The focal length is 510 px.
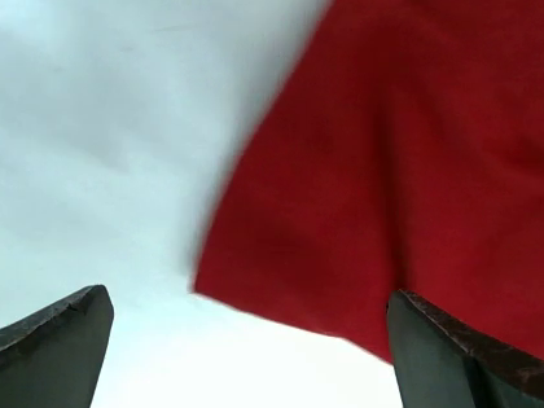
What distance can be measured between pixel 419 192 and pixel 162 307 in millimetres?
114

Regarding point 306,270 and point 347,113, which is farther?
point 306,270

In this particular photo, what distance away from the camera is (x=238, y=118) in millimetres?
178

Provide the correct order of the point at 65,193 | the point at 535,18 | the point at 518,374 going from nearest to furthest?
1. the point at 518,374
2. the point at 535,18
3. the point at 65,193

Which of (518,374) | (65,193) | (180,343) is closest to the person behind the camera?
(518,374)

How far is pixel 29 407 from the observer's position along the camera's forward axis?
0.098 metres

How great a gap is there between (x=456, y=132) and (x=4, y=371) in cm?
15.0

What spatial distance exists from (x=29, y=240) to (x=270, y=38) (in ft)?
0.399

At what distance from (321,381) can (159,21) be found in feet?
0.537

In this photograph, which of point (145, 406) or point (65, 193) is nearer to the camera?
point (65, 193)

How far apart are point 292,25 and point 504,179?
91 millimetres

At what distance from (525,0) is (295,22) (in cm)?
6.9

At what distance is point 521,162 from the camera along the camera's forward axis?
0.583 ft

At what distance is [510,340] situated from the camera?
0.682 feet

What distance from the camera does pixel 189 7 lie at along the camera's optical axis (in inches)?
6.41

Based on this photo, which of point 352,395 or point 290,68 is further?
point 352,395

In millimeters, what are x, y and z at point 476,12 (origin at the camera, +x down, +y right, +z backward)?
(-58, 62, -160)

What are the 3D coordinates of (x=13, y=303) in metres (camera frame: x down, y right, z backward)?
(0.043, -0.111, -0.213)

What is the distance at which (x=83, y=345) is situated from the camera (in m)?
0.128

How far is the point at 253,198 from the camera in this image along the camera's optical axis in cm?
19.0

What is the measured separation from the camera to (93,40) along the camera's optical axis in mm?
168

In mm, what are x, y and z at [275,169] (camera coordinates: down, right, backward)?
(-12, 1, -185)

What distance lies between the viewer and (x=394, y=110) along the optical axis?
173 millimetres
